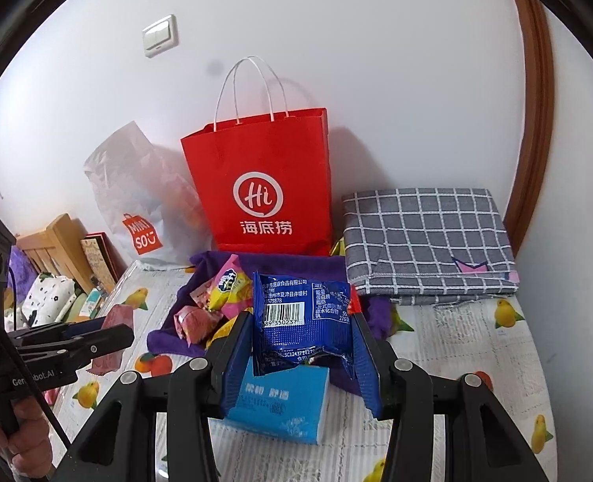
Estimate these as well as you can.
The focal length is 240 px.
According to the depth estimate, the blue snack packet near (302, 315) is 4 inches from the camera.
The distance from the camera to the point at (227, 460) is 8 inches.
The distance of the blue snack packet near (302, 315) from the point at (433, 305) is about 13 inches.
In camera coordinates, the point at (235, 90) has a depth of 15 inches.
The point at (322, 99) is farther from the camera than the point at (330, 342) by 11 inches.
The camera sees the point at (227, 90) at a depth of 15 inches.
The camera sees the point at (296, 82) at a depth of 14 inches.
